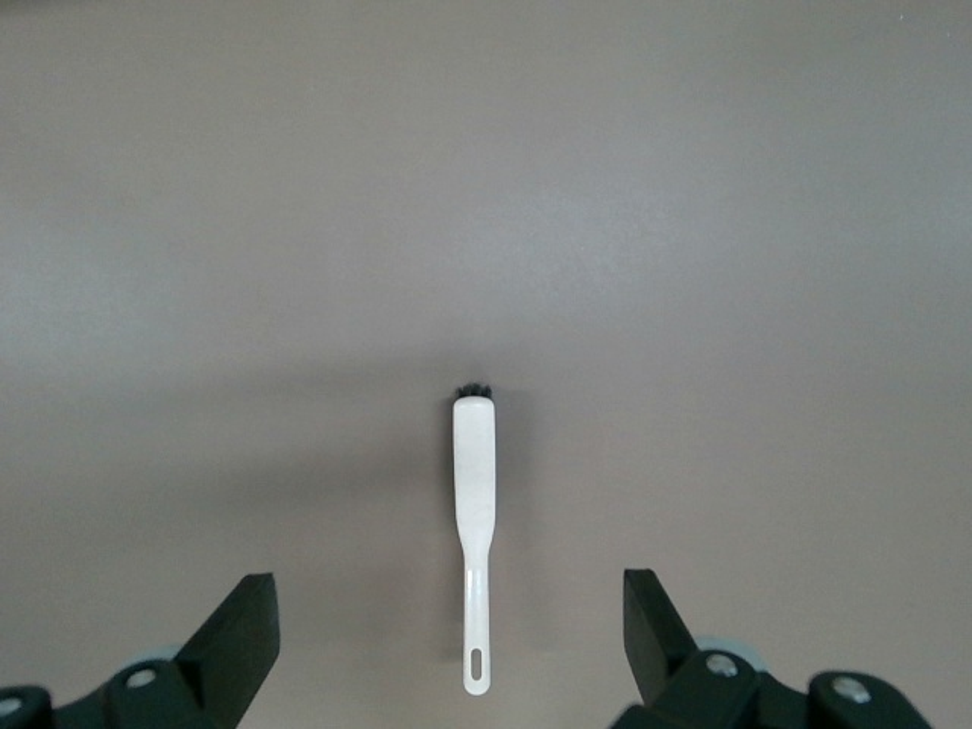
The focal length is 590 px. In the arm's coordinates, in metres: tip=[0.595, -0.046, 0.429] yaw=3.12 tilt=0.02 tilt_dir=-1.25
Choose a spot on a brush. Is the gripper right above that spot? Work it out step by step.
Brush: pixel (474, 413)
Spot straight below the gripper: (477, 383)
Error right in the picture ≈ -0.003 m
Error up in the picture ≈ -0.022 m
Picture right, in the arm's axes = (cos(yaw), sin(yaw)) = (cos(3.12), sin(3.12)) = (-1.000, 0.022)
Picture up, in the arm's axes = (-sin(yaw), cos(yaw)) = (-0.022, -1.000)
Move = error right · picture right + error up · picture up = -0.003 · (-1.000, 0.022) + (-0.022) · (-0.022, -1.000) = (0.003, 0.022) m
New position = tip + move = (0.595, -0.046) + (0.003, 0.022) = (0.598, -0.024) m
Distance to move = √(0.003² + 0.022²) = 0.022 m
Lined up (within 0.02 m)? 0.022 ≥ 0.02, so no
